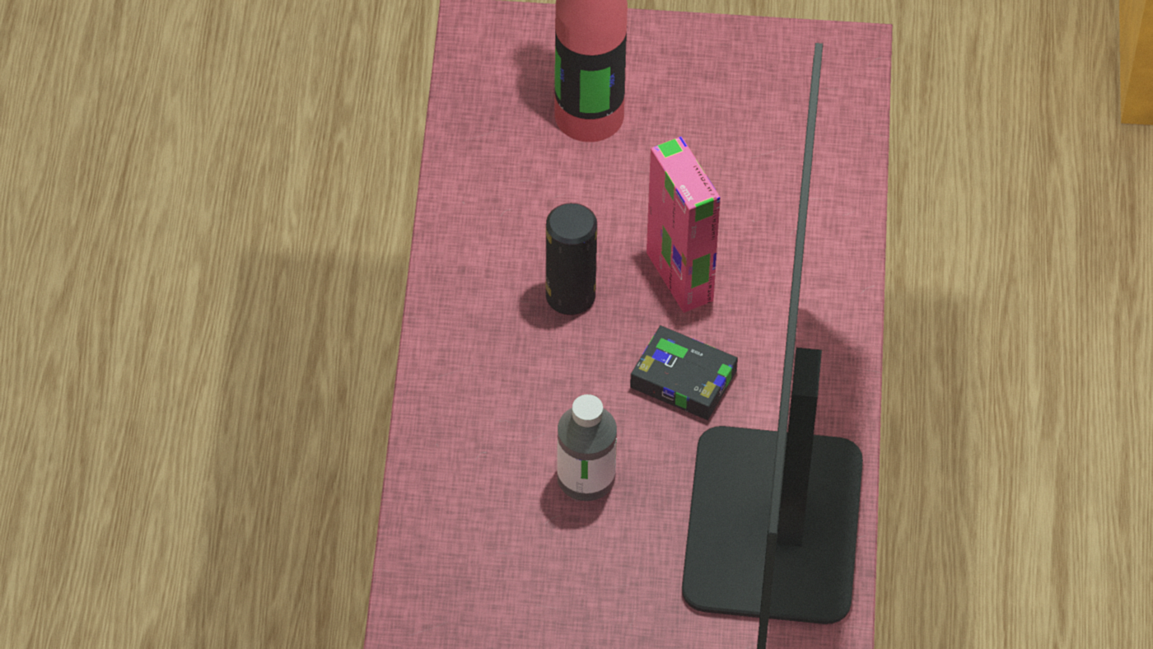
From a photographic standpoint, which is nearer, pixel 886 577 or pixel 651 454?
pixel 651 454

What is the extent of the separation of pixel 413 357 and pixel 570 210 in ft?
0.76

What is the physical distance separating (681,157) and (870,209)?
0.29 meters

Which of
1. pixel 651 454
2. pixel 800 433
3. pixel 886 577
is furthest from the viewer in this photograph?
pixel 886 577

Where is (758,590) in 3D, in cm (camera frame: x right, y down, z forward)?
(18.1, 26.6, 381.3)

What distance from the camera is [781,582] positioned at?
3.82 metres

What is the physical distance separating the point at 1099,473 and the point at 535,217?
4.028ft

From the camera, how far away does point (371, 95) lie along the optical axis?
537.5 centimetres

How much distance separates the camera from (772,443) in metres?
3.91

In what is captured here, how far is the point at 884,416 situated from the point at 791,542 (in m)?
1.25

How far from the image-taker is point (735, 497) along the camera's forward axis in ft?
12.72

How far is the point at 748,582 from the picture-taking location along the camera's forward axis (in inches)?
150.33

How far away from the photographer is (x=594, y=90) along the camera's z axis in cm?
407.3

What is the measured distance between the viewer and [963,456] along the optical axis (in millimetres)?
5037

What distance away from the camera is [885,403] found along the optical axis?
200.15 inches

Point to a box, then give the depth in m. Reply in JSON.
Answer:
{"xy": [683, 372], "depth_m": 3.943}

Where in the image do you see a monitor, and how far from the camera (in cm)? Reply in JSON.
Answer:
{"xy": [805, 492], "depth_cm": 376.1}

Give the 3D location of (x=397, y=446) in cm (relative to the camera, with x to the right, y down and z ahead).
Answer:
(-18.4, 12.5, 391.9)

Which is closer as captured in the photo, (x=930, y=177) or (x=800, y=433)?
(x=800, y=433)
